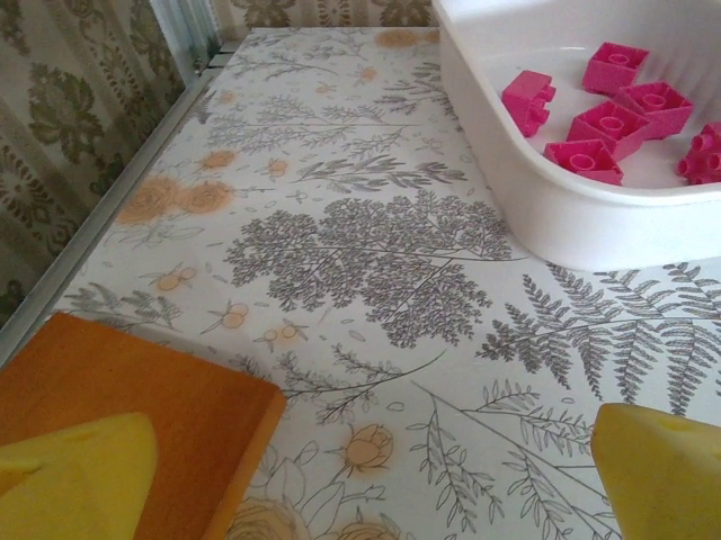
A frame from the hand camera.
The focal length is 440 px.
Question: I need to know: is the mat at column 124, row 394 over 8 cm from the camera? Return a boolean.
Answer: True

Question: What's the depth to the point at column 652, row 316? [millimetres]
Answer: 204 mm.

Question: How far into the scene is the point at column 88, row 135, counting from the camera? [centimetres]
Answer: 35.0 cm.

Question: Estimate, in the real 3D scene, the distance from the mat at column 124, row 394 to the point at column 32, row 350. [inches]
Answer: 2.2 in.

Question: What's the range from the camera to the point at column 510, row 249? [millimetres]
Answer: 235 mm.

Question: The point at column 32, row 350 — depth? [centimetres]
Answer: 19.6 cm.

